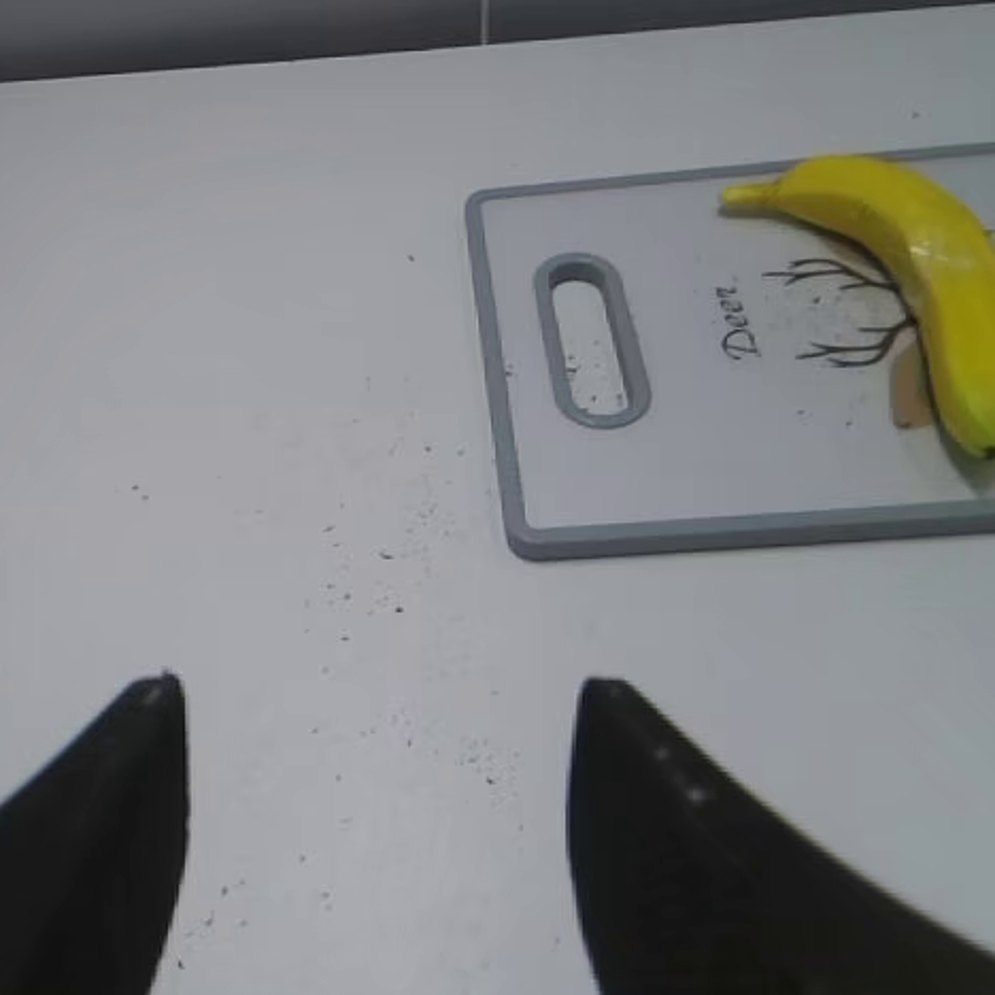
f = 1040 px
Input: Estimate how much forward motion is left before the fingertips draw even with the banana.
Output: roughly 34.6 centimeters
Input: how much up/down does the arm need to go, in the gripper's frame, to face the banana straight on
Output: 1.1 centimeters up
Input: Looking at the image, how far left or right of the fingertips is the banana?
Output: 23.5 centimeters right
